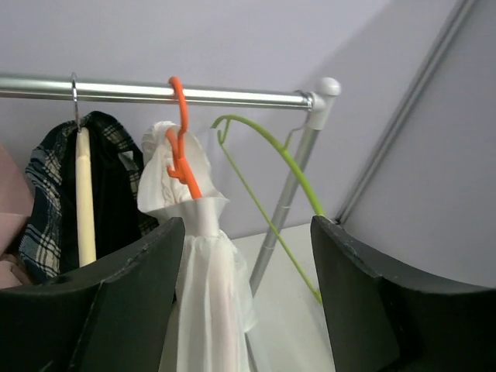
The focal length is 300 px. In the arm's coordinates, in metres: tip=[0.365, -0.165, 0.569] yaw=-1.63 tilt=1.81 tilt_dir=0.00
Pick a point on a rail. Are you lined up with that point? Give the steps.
Rail: at (232, 95)
Where the gripper would land if it went straight down: (202, 363)
Error right in the image ~ -0.014 m, ignoring height (the point only appears right of the landing spot because of the viewpoint)
Error up in the image ~ 0.213 m
Image right, in the arm's axes = (cos(yaw), sin(yaw)) = (cos(-1.63), sin(-1.63)) = (-0.059, -0.998)
Image up, in the arm's axes = (-sin(yaw), cos(yaw)) = (0.998, -0.059)
Move = error right * image right + error up * image up = -0.014 * (-0.059, -0.998) + 0.213 * (0.998, -0.059) = (0.213, 0.001) m
Target = tip + move = (0.365, -0.165) + (0.213, 0.001) = (0.578, -0.164) m
Length of the move = sqrt(0.213**2 + 0.001**2) = 0.213 m
Lined up (within 0.02 m)? 0.213 >= 0.02, so no
